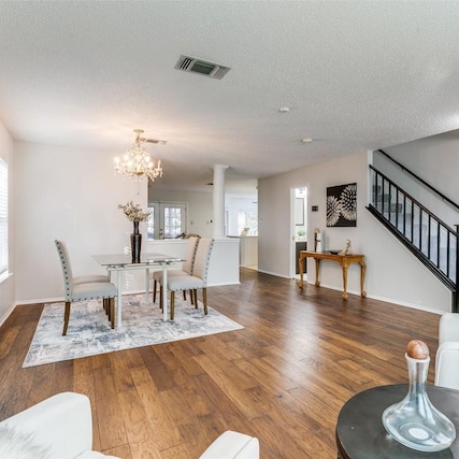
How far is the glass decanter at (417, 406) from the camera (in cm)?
94.3
